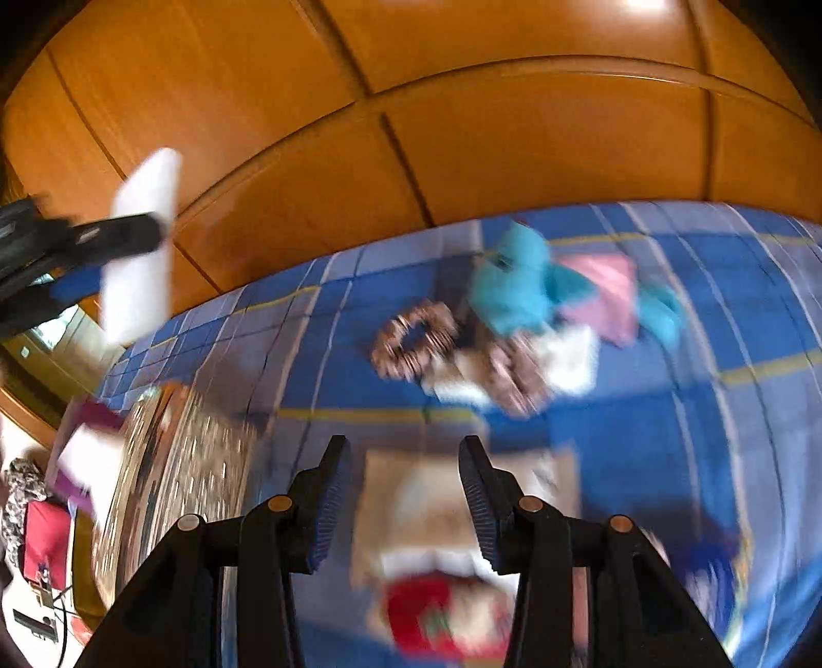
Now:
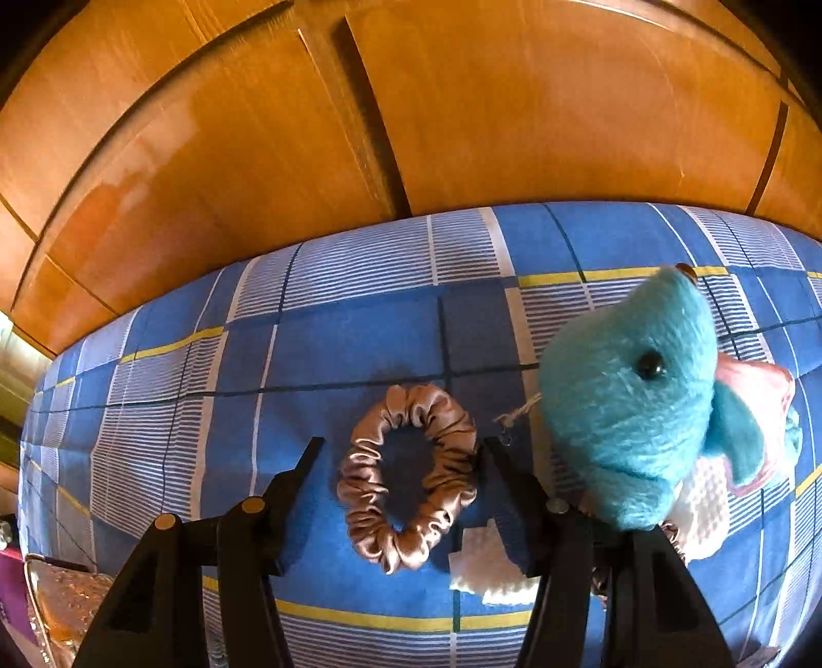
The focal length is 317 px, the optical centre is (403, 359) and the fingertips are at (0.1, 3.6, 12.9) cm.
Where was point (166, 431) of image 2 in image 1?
[270, 341]
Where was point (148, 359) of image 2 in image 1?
[258, 309]
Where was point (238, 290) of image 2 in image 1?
[327, 267]
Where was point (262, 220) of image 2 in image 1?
[342, 229]
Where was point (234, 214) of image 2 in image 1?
[316, 228]
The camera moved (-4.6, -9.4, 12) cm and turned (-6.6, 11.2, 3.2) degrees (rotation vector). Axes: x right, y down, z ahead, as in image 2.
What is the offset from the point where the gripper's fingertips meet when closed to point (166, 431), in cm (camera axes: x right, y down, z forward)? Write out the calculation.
Same point in image 1: (270, 341)
Lens distortion: too large to triangulate
Depth by eye ≈ 16.7 cm
Right of the camera ≈ -16.2 cm
Down from the camera ≈ 4.9 cm
From the fingertips = (right, down, depth) - fingertips = (-16.2, 4.9, 16.7) - (0.1, 3.6, 12.9) = (-16.3, 1.3, 3.8) cm
Between the fingers? no
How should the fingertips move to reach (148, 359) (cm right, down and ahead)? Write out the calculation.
Same point in image 1: (258, 309)
Lens distortion: too large to triangulate
Depth by eye ≈ 20.8 cm
Right of the camera ≈ -22.0 cm
Down from the camera ≈ 0.0 cm
From the fingertips = (right, down, depth) - fingertips = (-22.0, 0.0, 20.8) - (0.1, 3.6, 12.9) = (-22.1, -3.6, 7.9) cm
Between the fingers? no
